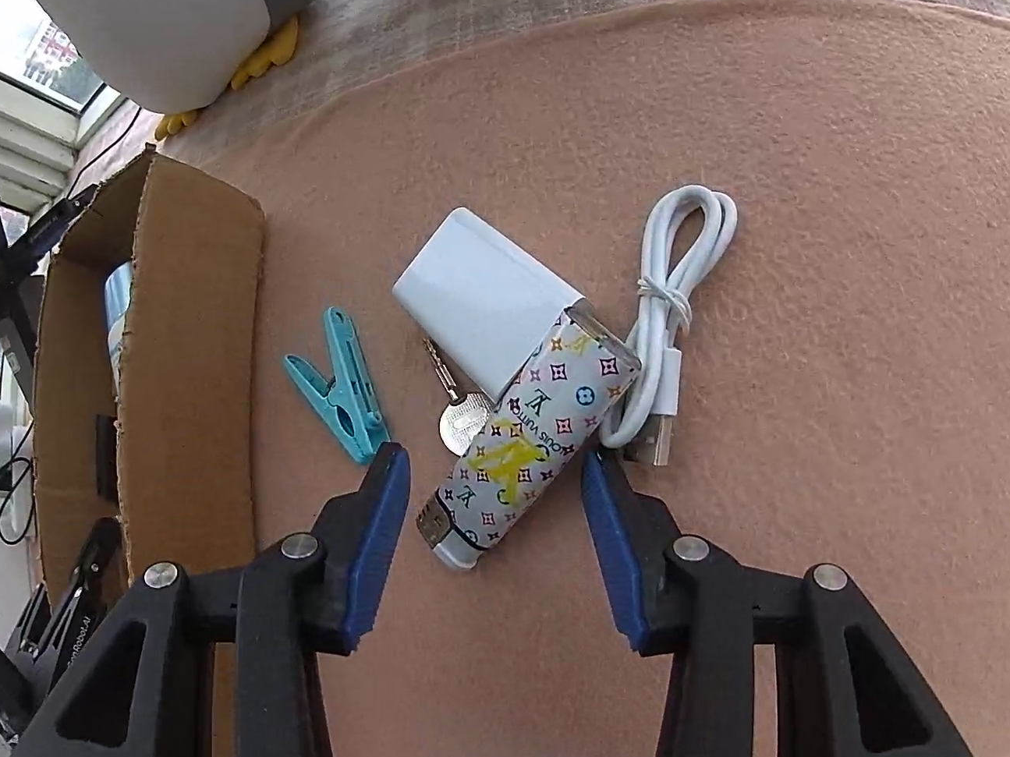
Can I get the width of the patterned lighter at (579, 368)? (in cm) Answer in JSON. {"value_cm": 2.2}
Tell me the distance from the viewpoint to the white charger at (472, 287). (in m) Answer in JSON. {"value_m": 0.128}
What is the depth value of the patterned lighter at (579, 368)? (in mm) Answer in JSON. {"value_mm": 106}
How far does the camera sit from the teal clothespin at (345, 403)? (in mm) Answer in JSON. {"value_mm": 149}
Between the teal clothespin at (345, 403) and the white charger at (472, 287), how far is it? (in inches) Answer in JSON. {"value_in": 2.3}
